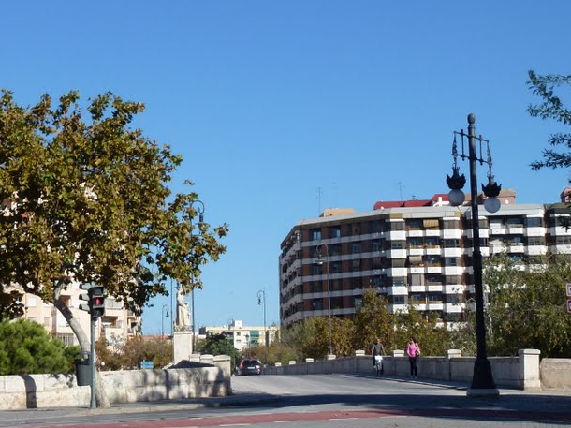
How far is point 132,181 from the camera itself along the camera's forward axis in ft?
99.2

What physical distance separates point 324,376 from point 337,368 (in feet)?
43.6

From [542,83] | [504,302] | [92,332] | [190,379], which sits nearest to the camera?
[542,83]

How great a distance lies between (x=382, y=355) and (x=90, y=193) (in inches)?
1059

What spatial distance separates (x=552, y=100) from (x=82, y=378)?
585 inches

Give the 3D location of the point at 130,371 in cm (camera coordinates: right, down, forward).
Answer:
(-442, 448, 3155)

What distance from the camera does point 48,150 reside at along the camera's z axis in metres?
28.6

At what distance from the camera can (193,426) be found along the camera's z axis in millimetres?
20326

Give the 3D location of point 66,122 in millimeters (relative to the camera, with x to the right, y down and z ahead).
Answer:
(-6048, -2536, 30240)

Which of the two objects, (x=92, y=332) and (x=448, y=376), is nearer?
(x=92, y=332)

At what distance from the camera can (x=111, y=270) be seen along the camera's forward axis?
96.3 feet

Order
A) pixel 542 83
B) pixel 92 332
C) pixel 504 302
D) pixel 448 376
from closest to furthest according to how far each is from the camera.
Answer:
1. pixel 542 83
2. pixel 92 332
3. pixel 448 376
4. pixel 504 302

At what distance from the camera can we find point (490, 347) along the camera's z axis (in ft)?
189

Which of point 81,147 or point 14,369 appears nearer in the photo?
point 81,147

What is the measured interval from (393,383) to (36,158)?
1999 cm

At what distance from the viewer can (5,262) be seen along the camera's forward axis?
1106 inches

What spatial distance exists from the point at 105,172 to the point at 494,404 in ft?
39.0

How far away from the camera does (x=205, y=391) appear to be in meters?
33.8

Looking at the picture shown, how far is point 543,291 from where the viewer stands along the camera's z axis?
54.4 metres

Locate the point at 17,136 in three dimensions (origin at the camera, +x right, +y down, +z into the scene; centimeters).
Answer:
(-699, -202, 2850)

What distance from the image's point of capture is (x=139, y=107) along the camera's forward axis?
30.4 m

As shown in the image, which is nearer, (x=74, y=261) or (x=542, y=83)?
(x=542, y=83)

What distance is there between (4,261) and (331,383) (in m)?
20.6
